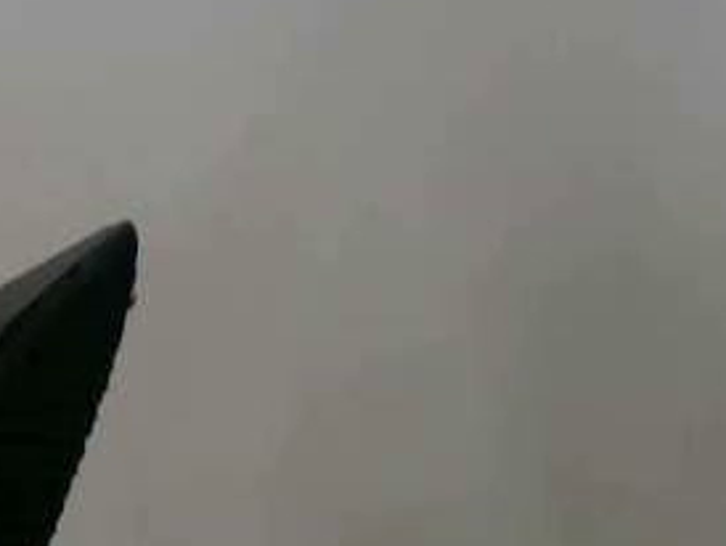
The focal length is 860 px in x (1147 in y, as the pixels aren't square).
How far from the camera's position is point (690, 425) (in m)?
0.482

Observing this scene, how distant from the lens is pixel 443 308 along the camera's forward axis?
0.475 meters

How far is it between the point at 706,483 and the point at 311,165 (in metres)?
0.264

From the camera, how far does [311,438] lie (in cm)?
49.5

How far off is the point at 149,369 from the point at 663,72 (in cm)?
30.5

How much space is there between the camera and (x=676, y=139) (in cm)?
44.9

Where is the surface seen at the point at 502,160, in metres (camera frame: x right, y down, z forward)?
(0.075, -0.045, 0.457)

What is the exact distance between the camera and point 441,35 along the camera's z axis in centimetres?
44.5

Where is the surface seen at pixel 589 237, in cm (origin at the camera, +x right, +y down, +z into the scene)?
(12.4, -1.4, 46.3)

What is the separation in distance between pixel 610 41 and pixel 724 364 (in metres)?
0.152

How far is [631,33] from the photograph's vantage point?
44.0cm

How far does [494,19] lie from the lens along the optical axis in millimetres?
442

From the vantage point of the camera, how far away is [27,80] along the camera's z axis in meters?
0.461

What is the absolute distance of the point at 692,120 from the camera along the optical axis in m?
0.447

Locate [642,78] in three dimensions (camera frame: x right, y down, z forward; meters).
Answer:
(0.148, -0.077, 0.444)

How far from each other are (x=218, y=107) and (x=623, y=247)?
22.5cm

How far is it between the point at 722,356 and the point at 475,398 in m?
0.139

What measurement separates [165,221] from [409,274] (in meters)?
0.133
